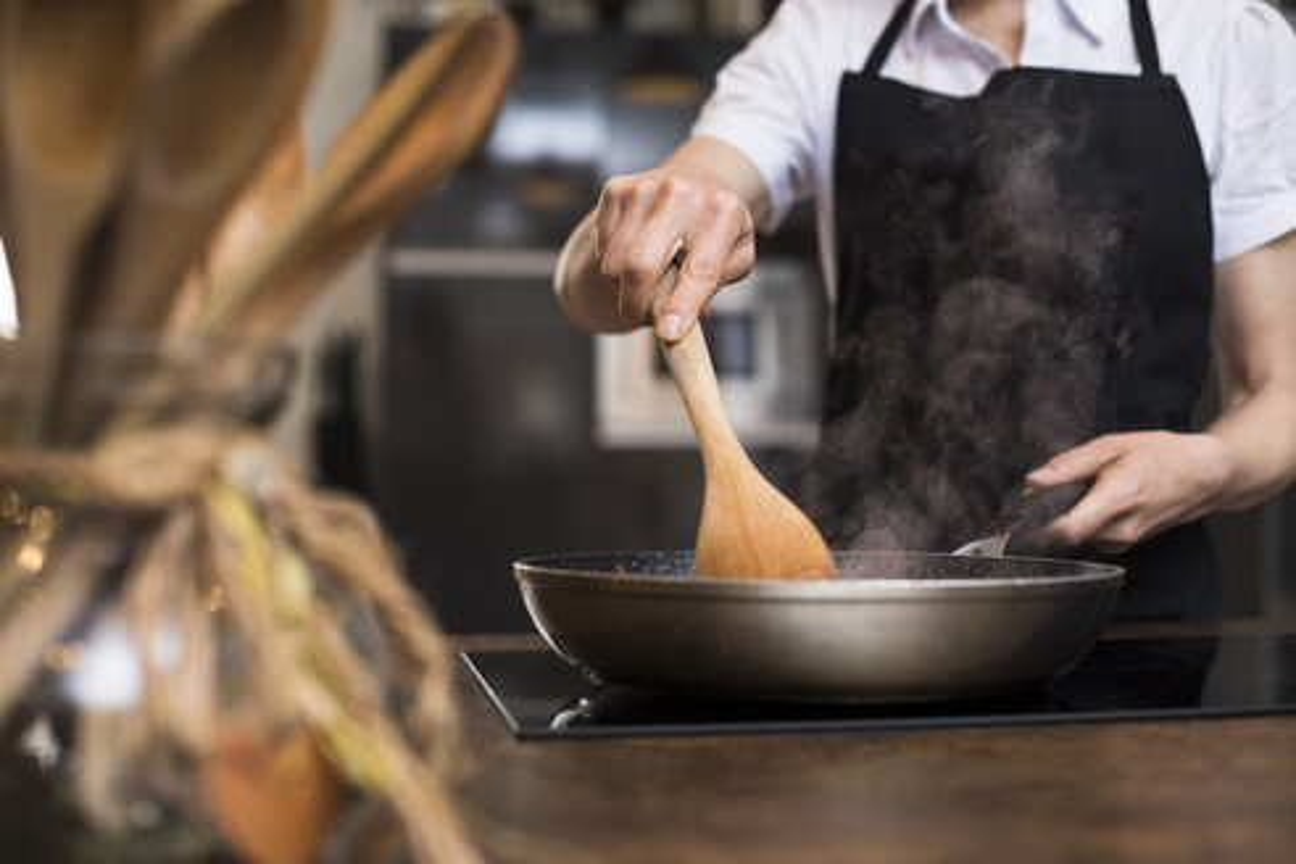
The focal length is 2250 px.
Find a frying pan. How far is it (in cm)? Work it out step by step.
Pixel: (820, 625)
Edge pixels: (530, 615), (1099, 625)
Span in pixels = √((1099 − 530)² + (625 − 615)²) = 569 px
Real span ≈ 26.1 cm
Distance from the camera = focal length × real span ÷ span in pixels = 2250 × 26.1 ÷ 569 = 103.2 cm
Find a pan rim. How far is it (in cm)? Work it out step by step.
Pixel: (820, 588)
Edge pixels: (514, 572), (1120, 583)
Span in pixels = √((1120 − 514)² + (583 − 572)²) = 606 px
Real span ≈ 29.4 cm
Distance from the camera = focal length × real span ÷ span in pixels = 2250 × 29.4 ÷ 606 = 109.2 cm
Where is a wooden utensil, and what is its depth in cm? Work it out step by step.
Pixel: (375, 172)
Edge pixels: (209, 333), (512, 25)
Span in pixels = √((512 − 209)² + (333 − 25)²) = 432 px
Real span ≈ 14.5 cm
Distance from the camera = focal length × real span ÷ span in pixels = 2250 × 14.5 ÷ 432 = 75.5 cm
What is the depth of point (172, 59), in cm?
71.2
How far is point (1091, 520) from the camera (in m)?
1.483
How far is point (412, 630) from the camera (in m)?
0.748
